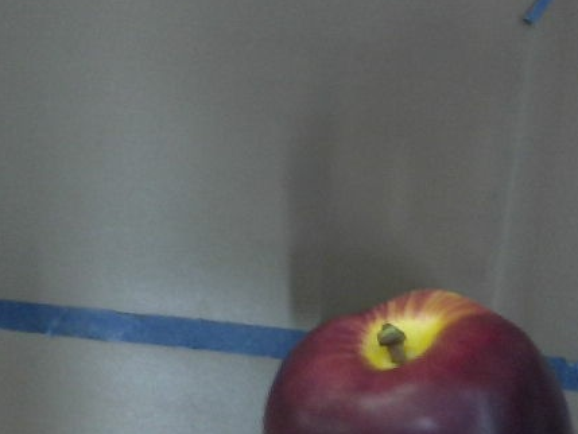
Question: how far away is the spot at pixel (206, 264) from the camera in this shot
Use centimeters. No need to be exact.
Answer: 19 cm

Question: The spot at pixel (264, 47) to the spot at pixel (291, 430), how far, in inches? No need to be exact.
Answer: 4 in

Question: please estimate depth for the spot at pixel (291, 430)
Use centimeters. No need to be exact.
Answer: 14 cm

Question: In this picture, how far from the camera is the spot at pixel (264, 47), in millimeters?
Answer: 180 mm

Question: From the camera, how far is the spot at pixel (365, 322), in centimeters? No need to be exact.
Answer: 16 cm

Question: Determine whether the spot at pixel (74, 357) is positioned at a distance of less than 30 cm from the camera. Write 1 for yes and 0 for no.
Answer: 1

